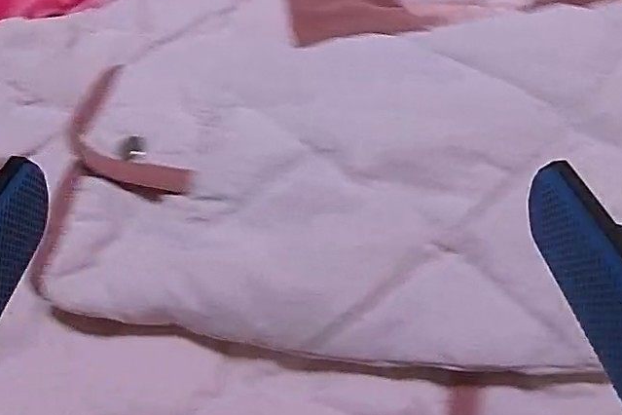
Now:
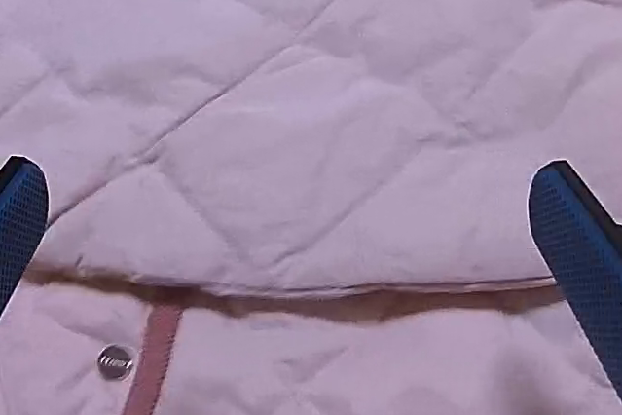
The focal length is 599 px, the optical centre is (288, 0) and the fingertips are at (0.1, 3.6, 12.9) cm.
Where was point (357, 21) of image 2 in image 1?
out of view
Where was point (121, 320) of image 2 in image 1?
[409, 404]
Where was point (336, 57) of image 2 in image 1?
[609, 146]
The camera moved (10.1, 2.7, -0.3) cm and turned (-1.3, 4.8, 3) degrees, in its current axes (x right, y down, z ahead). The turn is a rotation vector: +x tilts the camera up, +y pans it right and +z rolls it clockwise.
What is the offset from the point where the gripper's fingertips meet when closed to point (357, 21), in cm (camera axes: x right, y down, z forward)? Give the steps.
Same point in image 1: out of view, so can't triangulate
Depth ~ 24.0 cm
Right of the camera = (x - centre x) * depth / focal length = (357 - 288) * 24.0 / 599 = 2.8 cm
Down from the camera = (y - centre y) * depth / focal length = (21 - 0) * 24.0 / 599 = 0.8 cm
Offset = (right, down, depth) - fingertips = (2.8, 0.8, 24.0) - (0.1, 3.6, 12.9) = (2.7, -2.8, 11.1) cm
Would closing now pinch that exact spot? no
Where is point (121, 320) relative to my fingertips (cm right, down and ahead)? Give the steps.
Same point in image 1: (409, 404)
Lens distortion: too large to triangulate
Depth ~ 19.3 cm
Right of the camera ~ -6.2 cm
Down from the camera ~ 11.9 cm
Offset = (right, down, depth) - fingertips = (-6.2, 11.9, 19.3) - (0.1, 3.6, 12.9) = (-6.3, 8.3, 6.4) cm
Would closing now pinch that exact spot? no
